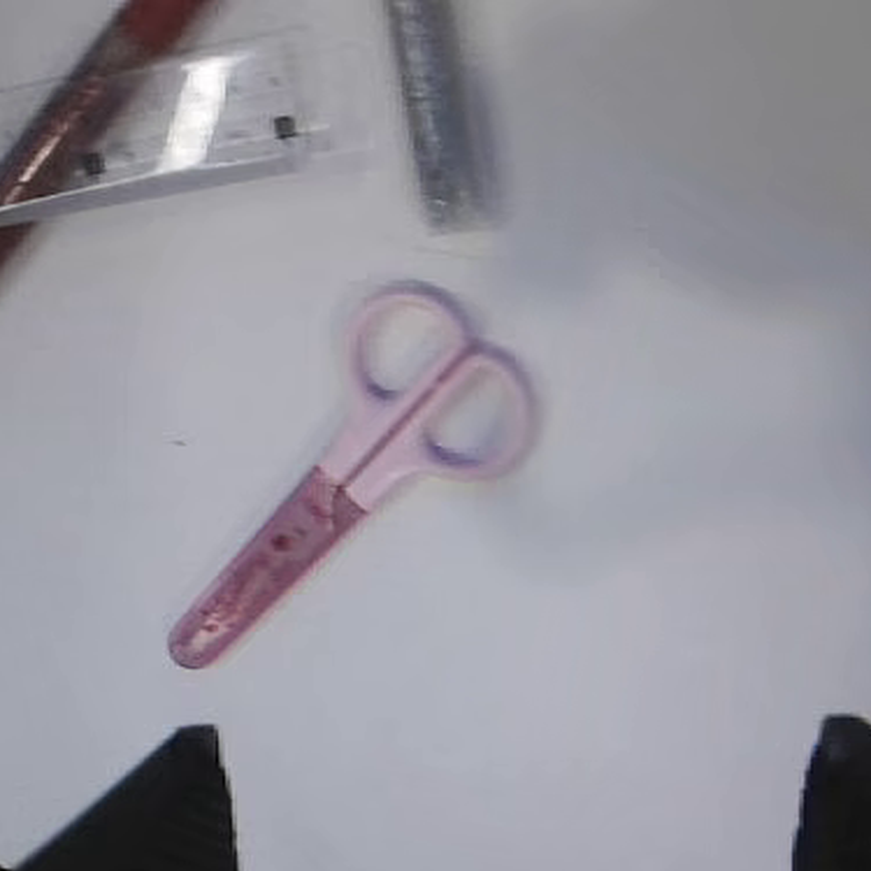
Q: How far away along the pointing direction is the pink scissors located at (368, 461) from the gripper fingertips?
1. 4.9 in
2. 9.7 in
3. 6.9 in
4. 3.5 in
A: 3
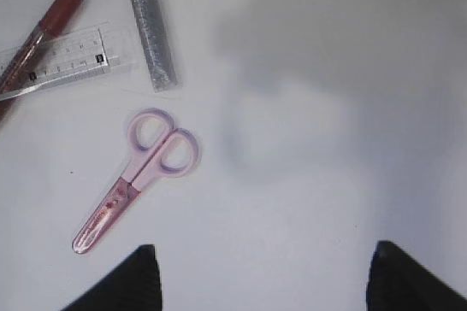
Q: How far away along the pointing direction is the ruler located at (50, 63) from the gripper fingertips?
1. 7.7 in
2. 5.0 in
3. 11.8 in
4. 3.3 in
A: 1
